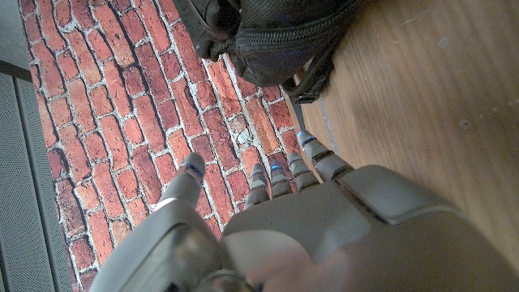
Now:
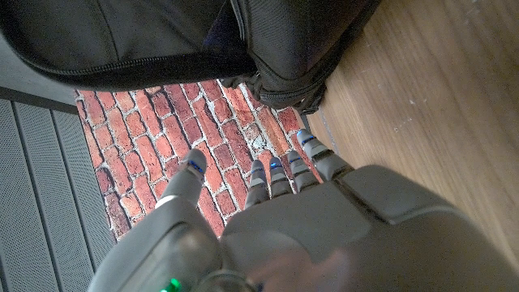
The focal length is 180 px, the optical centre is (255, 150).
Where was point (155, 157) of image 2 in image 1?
[121, 142]
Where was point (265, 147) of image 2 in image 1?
[251, 143]
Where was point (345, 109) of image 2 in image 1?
[360, 96]
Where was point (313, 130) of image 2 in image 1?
[308, 125]
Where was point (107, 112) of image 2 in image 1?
[68, 82]
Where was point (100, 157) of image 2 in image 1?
[53, 135]
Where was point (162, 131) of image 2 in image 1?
[132, 112]
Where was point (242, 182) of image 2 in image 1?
[222, 180]
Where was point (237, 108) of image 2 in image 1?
[223, 94]
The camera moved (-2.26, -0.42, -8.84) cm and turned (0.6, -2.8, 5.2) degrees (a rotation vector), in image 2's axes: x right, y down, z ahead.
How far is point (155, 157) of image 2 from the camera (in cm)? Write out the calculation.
Match in image 1: (121, 142)
Lens distortion: small
With the camera's turn undone = (121, 142) rotated by (-0.6, 2.8, -5.2) degrees = (134, 155)
Shift in x = 134 - 155 = -21 px
Pixels from centre = 134 - 255 = -121 px
Depth = (focal length · move right - pixels from centre · move ahead) / shift = (180 · (-2.26) - (-121) · (-8.84)) / (-21) = (-406.8 - 1069.64) / (-21) = -1476.44 / (-21) = 70.3 cm
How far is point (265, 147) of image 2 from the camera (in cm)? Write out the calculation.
Match in image 1: (251, 143)
Lens distortion: small
With the camera's turn undone = (251, 143) rotated by (-0.6, 2.8, -5.2) degrees = (259, 145)
Shift in x = 259 - 265 = -6 px, too small to triangulate
Depth by eye ≈ 66.5 cm
